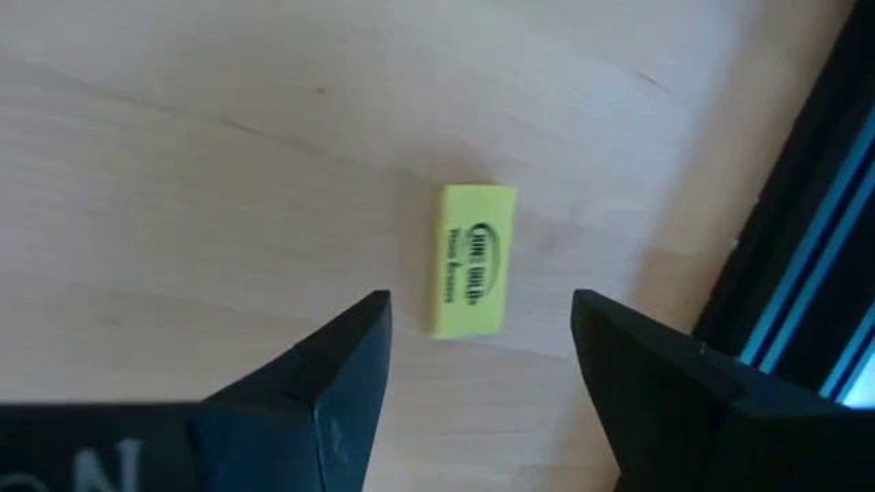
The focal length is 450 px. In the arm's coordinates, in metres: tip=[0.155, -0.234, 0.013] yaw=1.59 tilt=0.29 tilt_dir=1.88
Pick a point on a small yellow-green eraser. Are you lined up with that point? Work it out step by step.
Small yellow-green eraser: at (475, 220)
Where the gripper would land: (445, 287)
Gap right in the picture: about 0.008 m
Gap up in the picture: about 0.020 m
Picture right, in the arm's axes = (cos(yaw), sin(yaw)) = (cos(1.59), sin(1.59)) = (-0.019, 1.000)
Picture up, in the arm's axes = (-sin(yaw), cos(yaw)) = (-1.000, -0.019)
Move = gap right * picture right + gap up * picture up = 0.008 * (-0.019, 1.000) + 0.020 * (-1.000, -0.019) = (-0.020, 0.008) m
Goal = tip + move = (0.155, -0.234) + (-0.020, 0.008) = (0.135, -0.226) m
Length of the move = sqrt((-0.020)^2 + 0.008^2) = 0.022 m
Lined up (within 0.02 m)? 0.022 >= 0.02, so no
